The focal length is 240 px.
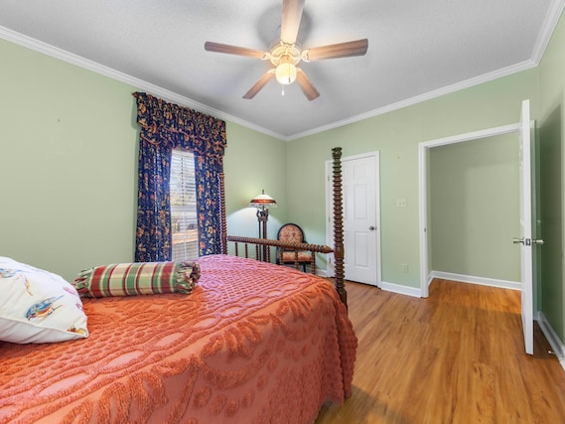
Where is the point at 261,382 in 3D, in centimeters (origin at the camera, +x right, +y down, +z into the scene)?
(-9, 69, 95)

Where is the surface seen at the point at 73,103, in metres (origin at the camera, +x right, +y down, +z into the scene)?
(-1.90, -0.98, 2.11)

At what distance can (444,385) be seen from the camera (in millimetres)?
1563

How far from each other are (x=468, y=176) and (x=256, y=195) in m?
3.23

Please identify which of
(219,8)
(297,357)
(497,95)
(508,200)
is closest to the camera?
(297,357)

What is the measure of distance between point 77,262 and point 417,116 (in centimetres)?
404

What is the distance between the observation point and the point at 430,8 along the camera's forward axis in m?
1.67

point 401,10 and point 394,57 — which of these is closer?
point 401,10

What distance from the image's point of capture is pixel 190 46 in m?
1.99

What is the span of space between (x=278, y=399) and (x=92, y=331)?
813mm

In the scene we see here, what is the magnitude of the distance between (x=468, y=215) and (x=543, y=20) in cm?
253

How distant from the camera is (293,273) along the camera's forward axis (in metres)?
1.58

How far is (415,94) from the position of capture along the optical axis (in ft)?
9.53

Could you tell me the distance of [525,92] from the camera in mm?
2363

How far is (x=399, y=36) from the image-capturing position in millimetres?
1918

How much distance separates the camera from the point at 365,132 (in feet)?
11.3

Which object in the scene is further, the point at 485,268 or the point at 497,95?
the point at 485,268

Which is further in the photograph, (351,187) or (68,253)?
(351,187)

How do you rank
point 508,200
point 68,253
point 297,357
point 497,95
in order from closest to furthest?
point 297,357, point 68,253, point 497,95, point 508,200

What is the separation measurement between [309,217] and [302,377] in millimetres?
3076

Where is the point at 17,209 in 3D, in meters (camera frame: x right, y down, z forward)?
(-2.11, -0.02, 1.84)

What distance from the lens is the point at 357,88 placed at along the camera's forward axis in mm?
2727

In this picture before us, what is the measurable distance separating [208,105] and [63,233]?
2107 millimetres
